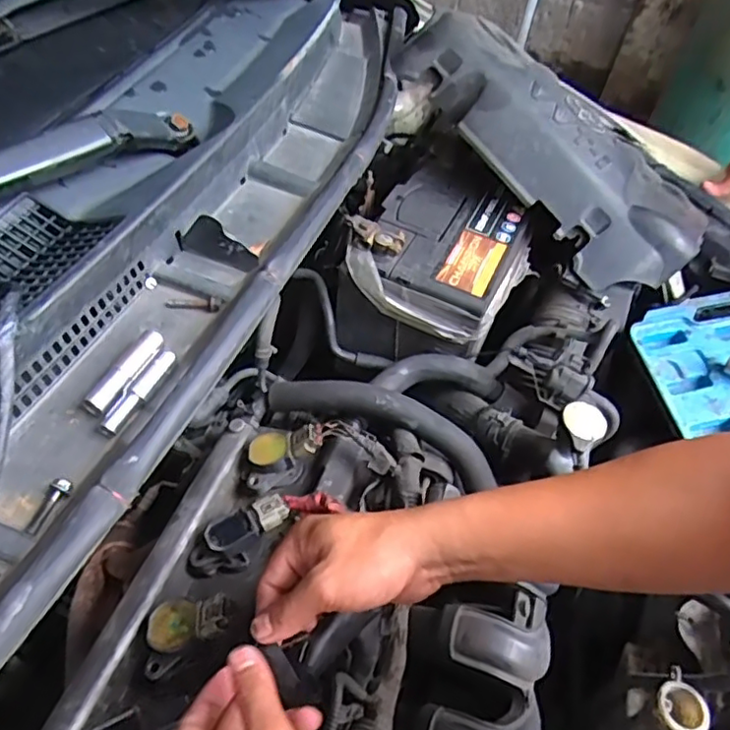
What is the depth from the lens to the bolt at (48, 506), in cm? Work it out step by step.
Edge pixels: (68, 479), (25, 532)
Physical span across the line of sight ≈ 3.7 cm
Span in the image = sqrt((68 - 25)^2 + (532 - 479)^2) = 68 px
Focal length ≈ 610 px
Distance from the camera = focal length * physical span / span in the image = 610 * 3.7 / 68 = 33.2 cm
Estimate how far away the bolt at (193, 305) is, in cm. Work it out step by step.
Edge pixels: (164, 305), (221, 305)
Physical span across the line of sight ≈ 4.1 cm
Span in the image = 221 - 164 = 57 px
Distance from the camera = focal length * physical span / span in the image = 610 * 4.1 / 57 = 43.9 cm
